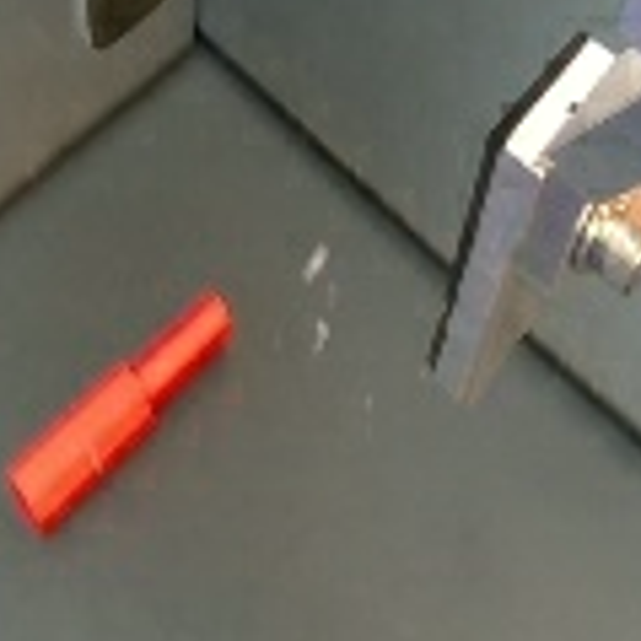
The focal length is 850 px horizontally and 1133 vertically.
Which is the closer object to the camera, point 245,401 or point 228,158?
point 245,401

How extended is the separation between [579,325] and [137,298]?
0.610 feet

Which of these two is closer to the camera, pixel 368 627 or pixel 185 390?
pixel 368 627

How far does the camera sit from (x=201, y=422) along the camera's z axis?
0.34 meters

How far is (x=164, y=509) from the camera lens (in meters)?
0.32

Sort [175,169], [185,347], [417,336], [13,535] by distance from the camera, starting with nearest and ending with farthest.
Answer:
[13,535] < [185,347] < [417,336] < [175,169]

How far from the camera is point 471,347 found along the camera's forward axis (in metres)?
0.13

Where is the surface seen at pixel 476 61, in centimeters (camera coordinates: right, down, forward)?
(6.8, -8.5, 38.0)

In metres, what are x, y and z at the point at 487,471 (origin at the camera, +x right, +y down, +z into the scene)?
(0.065, 0.045, 0.343)

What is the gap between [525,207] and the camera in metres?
0.11

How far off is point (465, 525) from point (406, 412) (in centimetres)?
4.2

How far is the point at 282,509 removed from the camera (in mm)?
325

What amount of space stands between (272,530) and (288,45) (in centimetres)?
18.9

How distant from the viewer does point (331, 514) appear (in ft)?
1.07

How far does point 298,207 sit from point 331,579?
0.14 meters

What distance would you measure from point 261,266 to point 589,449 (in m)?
0.15

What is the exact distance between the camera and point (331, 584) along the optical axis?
1.026 ft

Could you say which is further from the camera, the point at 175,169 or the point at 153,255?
the point at 175,169

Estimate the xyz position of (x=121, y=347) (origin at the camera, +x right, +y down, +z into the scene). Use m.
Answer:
(-0.085, 0.009, 0.352)

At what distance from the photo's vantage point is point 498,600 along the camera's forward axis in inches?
12.50

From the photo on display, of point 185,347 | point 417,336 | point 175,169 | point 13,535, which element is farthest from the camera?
point 175,169

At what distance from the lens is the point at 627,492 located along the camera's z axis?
1.132ft

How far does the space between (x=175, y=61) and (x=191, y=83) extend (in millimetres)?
15
